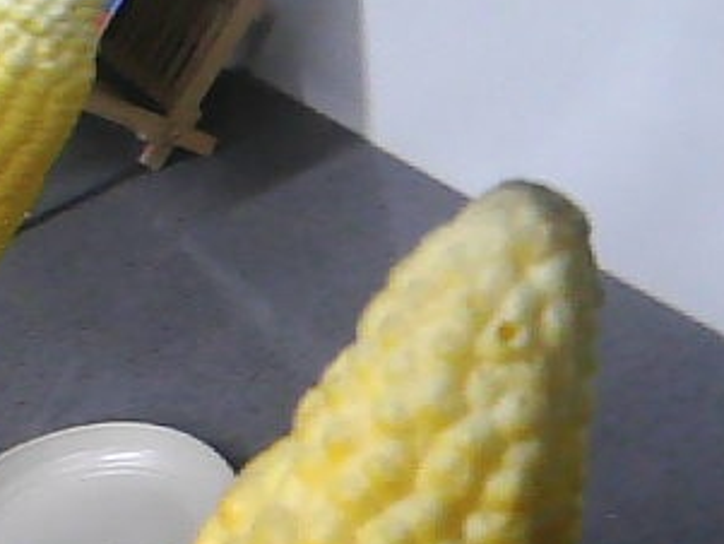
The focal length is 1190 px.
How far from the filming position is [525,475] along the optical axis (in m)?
0.095

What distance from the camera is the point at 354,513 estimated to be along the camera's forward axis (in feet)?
0.309

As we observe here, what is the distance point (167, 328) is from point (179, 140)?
24.0 centimetres

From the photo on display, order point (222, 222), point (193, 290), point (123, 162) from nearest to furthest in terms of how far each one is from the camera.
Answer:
1. point (193, 290)
2. point (222, 222)
3. point (123, 162)

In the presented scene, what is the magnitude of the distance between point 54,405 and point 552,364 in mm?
736

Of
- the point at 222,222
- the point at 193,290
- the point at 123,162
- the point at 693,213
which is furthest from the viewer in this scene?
the point at 123,162

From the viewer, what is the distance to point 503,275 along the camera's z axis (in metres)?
0.099

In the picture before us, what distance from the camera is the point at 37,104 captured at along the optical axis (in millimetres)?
271

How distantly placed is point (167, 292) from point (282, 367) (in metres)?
0.136

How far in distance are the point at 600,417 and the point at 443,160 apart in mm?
308

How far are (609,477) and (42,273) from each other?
47.8 cm

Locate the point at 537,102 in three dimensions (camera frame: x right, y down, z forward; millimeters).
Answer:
(122, -117, 831)

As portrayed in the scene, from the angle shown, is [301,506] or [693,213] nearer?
[301,506]

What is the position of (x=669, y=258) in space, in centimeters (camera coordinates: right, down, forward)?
(20.2, -0.8, 78.2)

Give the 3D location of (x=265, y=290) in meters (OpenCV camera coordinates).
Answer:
(-0.071, 0.013, 0.878)

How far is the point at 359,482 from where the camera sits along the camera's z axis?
95 mm

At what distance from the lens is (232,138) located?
3.505ft

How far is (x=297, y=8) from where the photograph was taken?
1045mm

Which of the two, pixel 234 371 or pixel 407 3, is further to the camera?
pixel 407 3

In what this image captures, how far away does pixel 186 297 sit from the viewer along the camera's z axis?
2.887 ft

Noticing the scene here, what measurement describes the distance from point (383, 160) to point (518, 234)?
0.913 m

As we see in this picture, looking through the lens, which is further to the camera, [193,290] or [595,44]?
[193,290]

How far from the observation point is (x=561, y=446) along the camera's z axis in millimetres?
98
